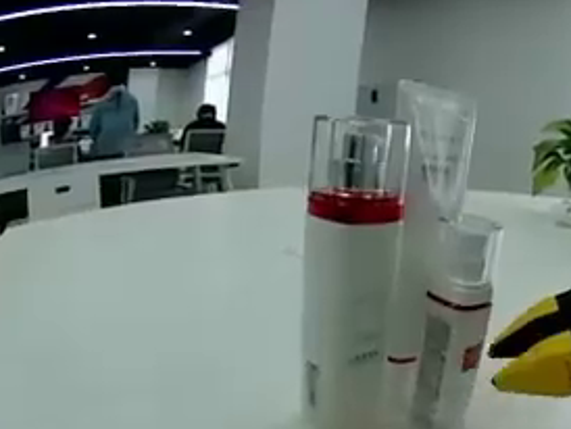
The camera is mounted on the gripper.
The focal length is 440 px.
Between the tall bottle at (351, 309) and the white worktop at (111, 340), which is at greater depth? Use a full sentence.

Looking at the tall bottle at (351, 309) and the white worktop at (111, 340), the one further back is the white worktop.

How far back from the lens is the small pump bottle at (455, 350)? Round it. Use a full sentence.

From the lens, the small pump bottle at (455, 350) is about 8 in away.

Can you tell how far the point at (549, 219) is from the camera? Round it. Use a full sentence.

Relative to the camera, the point at (549, 219) sits at a depth of 40 in.

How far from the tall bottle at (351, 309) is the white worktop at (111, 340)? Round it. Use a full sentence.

distance from the white worktop at (111, 340) to the tall bottle at (351, 309) is roughly 9 in

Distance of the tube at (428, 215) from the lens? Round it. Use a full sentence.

The camera is separated from the tube at (428, 215) by 9 in.

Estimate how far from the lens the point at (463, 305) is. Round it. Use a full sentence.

The camera sees the point at (463, 305) at a depth of 8 in.

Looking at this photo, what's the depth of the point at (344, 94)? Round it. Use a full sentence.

Measured from the camera, the point at (344, 94) is 120 in away.

